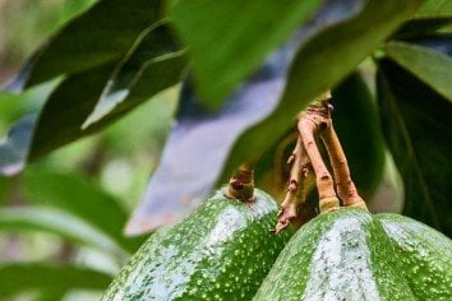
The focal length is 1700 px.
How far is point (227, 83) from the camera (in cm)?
50.2
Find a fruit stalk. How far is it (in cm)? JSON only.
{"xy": [316, 157], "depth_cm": 70.1}
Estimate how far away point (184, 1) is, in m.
0.515
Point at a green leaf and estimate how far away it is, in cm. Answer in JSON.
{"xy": [451, 175], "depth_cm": 81.6}
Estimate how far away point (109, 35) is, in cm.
68.7
